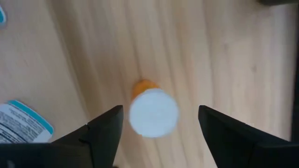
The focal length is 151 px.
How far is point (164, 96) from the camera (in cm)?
13.5
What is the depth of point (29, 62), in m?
0.130
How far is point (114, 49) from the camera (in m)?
0.182
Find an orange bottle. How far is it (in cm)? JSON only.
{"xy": [153, 112], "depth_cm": 13.7}
